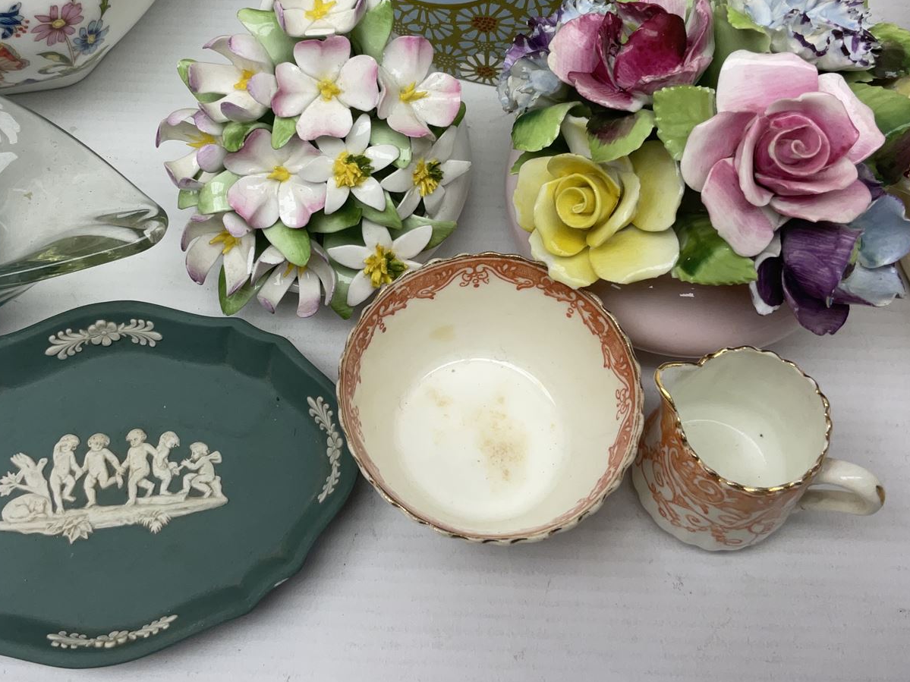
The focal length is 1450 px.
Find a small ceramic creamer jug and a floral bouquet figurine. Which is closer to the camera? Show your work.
Small ceramic creamer jug: at (743, 451), depth ≈ 44.2 cm
Floral bouquet figurine: at (725, 133), depth ≈ 38.0 cm
Depths: 38.0 < 44.2
Answer: floral bouquet figurine
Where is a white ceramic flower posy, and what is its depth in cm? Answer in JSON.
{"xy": [316, 147], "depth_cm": 43.5}
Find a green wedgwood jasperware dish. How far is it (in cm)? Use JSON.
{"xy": [118, 436], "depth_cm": 46.8}
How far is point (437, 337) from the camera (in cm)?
46.4
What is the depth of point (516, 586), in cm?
44.8
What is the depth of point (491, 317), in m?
0.464
